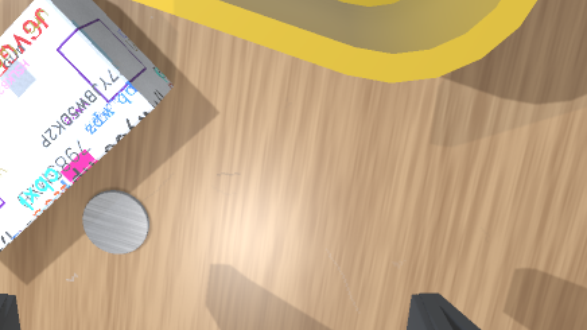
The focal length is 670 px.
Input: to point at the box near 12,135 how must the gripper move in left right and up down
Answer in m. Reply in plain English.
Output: 0.060 m to the left and 0.025 m up.
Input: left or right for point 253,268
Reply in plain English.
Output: Right, judging by the image.
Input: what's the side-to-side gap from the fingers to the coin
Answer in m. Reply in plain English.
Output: Probably 0.034 m to the left.
